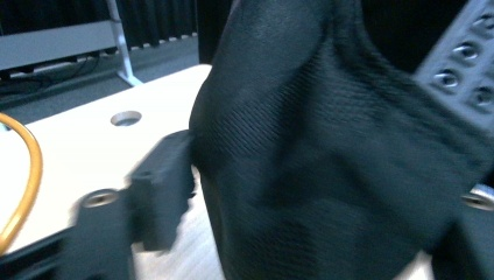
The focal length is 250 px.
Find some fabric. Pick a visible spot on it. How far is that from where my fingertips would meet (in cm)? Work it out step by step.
Where the fingertips would meet: pixel (268, 157), depth: about 11.4 cm
Fabric: pixel (338, 162), depth: about 6.9 cm
Ahead = object depth - fingertip depth = 6.9 - 11.4 = -4.5 cm
Right of the fingertips: about 1.5 cm
Down from the fingertips: about -0.1 cm
Total distance = sqrt(ahead^2 + right^2 + down^2) = sqrt((-4.5)^2 + 1.5^2 + (-0.1)^2) = 4.7 cm
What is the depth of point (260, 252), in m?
0.076
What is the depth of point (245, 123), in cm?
8.0
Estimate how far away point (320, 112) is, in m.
0.070
